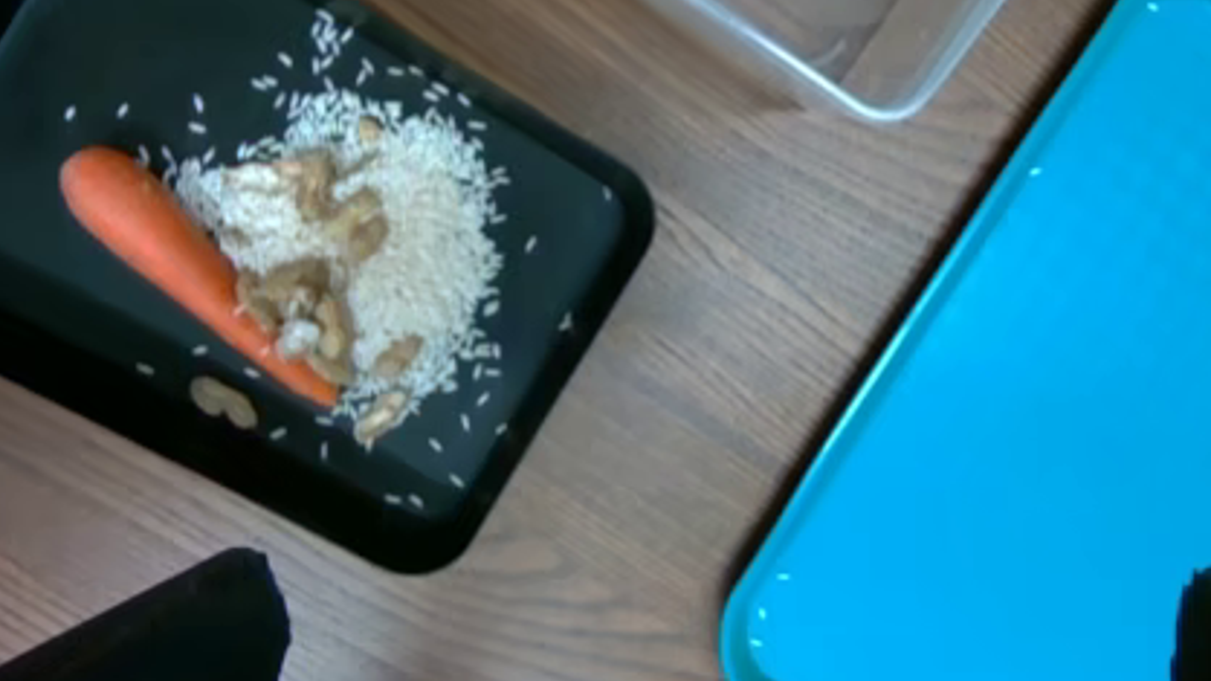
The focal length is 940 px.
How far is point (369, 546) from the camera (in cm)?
40.0
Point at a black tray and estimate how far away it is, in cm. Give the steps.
Location: (102, 4)
Endpoints: (96, 419), (349, 0)
Apparent size = √((349 − 96)² + (419 − 0)²) = 489 px
Physical size ≈ 19.9 cm
Depth = focal length × physical size / apparent size = 940 × 19.9 / 489 = 38.3 cm
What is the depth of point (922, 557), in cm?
44.8
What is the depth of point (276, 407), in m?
0.39
